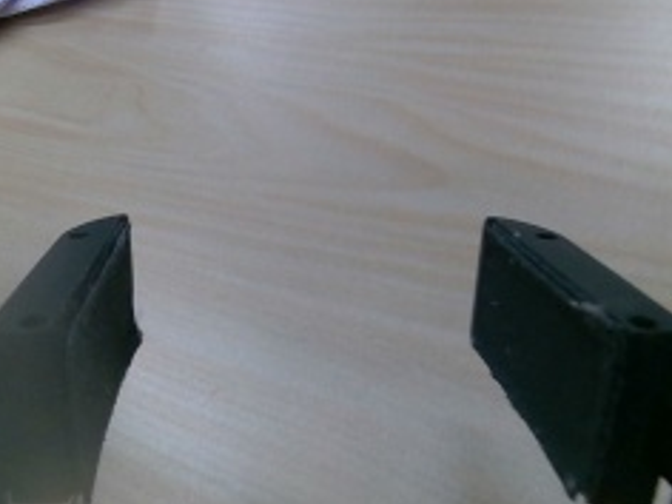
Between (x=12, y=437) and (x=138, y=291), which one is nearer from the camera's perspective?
(x=12, y=437)

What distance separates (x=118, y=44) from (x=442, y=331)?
177mm

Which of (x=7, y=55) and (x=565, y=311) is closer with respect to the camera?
(x=565, y=311)

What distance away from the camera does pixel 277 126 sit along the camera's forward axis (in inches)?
8.10

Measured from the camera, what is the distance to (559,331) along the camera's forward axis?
82 mm

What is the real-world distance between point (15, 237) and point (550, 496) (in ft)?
0.553

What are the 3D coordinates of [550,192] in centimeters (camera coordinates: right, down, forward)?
(5.8, -1.7, 17.9)

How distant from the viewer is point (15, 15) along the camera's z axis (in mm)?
268

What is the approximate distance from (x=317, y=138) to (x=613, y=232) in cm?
8.9

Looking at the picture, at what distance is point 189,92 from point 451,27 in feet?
0.317

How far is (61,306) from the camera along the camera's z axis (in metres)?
0.069

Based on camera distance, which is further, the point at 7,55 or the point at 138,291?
the point at 7,55

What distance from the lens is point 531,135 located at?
0.625ft

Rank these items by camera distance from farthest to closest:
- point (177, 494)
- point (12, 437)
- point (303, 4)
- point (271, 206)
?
point (303, 4) > point (271, 206) > point (177, 494) > point (12, 437)

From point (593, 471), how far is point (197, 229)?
134 mm

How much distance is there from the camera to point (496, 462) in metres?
0.141

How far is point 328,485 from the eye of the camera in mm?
141

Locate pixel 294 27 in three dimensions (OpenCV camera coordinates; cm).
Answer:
(-1.6, -8.7, 23.5)

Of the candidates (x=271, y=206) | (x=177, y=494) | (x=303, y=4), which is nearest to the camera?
(x=177, y=494)

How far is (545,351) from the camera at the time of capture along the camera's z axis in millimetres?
85

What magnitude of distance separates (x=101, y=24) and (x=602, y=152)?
202mm

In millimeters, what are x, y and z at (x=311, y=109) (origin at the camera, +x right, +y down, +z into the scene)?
(-9, -48, 208)

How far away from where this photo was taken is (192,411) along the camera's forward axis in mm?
154
